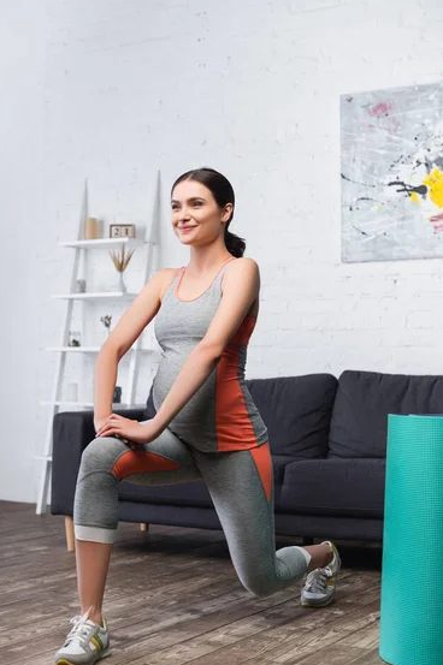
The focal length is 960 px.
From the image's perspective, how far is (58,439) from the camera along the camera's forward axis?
4.35 metres

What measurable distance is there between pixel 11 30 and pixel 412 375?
3509 mm

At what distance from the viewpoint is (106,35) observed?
5737mm

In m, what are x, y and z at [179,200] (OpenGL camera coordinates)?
(-0.11, 0.36, -2.65)

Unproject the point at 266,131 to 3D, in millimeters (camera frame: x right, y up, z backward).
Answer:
(242, 1077, -5151)

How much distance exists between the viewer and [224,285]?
258 centimetres

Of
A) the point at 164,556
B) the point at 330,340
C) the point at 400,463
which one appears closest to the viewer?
the point at 400,463

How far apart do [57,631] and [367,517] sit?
1426 mm

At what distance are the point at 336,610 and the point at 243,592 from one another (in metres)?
0.41

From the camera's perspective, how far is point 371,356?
480 cm

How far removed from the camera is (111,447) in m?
2.46

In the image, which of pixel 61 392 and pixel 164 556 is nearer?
pixel 164 556

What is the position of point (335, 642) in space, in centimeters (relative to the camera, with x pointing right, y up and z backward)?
(32, -86, -268)

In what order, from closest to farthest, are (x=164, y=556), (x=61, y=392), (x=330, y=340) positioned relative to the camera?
1. (x=164, y=556)
2. (x=330, y=340)
3. (x=61, y=392)

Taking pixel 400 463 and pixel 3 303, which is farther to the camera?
pixel 3 303

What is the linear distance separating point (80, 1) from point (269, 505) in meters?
4.17

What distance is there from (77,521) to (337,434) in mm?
2114

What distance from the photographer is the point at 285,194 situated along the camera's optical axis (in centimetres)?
508

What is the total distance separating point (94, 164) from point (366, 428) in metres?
2.49

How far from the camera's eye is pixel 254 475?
2.58 metres

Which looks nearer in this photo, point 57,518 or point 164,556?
point 164,556

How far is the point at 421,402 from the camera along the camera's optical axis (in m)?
4.22

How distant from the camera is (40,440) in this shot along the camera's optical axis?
583 cm
